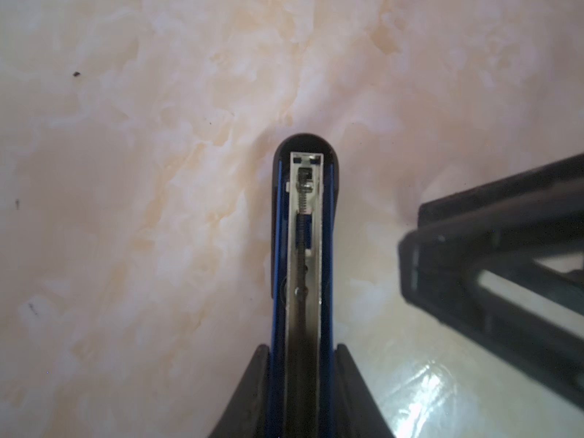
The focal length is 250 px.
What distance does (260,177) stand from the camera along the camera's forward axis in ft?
0.419

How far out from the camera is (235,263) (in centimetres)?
11.9

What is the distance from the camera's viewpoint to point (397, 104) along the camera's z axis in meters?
0.139

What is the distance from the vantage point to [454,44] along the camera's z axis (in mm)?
148

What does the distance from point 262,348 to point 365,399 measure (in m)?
0.038

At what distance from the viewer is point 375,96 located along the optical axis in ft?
0.456

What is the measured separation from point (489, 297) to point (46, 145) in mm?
189

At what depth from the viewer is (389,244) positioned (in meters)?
0.123

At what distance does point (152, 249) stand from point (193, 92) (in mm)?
81

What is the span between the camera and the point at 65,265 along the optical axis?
117mm

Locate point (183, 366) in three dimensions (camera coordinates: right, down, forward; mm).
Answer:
(-48, 61, 110)

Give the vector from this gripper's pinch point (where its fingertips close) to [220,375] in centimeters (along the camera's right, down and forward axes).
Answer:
(-3.4, 1.4, 1.6)

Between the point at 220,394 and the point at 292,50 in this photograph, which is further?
the point at 292,50

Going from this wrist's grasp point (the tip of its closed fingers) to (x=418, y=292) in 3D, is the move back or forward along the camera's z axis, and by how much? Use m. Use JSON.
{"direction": "back", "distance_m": 0.040}

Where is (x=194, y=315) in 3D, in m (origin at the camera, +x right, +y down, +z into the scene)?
(-0.044, 0.042, 0.114)

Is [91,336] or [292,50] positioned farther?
[292,50]

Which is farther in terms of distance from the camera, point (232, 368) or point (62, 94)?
point (62, 94)

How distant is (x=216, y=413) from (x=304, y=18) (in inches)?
7.89

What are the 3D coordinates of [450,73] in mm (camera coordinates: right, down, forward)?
(96, -82, 144)

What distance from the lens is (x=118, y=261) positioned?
118mm

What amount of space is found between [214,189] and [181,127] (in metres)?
0.037

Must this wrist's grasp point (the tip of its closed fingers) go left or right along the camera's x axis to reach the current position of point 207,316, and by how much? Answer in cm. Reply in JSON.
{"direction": "left", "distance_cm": 4.1}

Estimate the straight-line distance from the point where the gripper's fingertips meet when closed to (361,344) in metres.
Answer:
0.036

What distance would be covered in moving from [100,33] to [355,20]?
0.148m

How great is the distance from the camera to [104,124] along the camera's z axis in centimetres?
13.1
